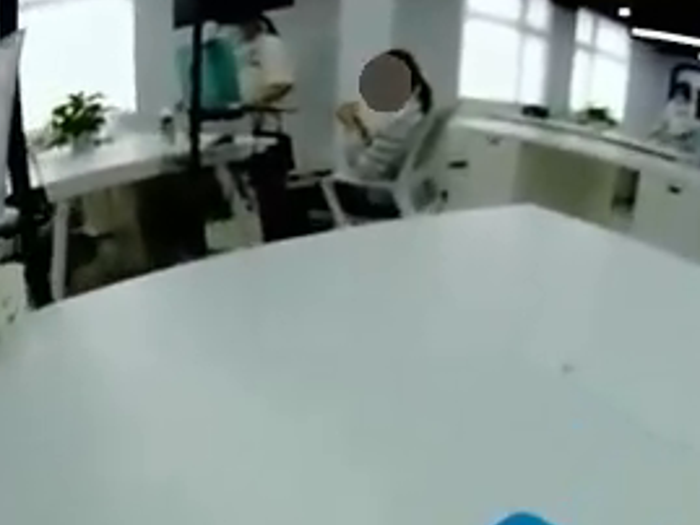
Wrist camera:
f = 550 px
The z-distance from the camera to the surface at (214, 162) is 2.07 metres.
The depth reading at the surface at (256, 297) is 0.61 metres.
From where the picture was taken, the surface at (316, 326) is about 0.53 metres away.
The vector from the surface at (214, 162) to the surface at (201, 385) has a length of 1.76 metres.
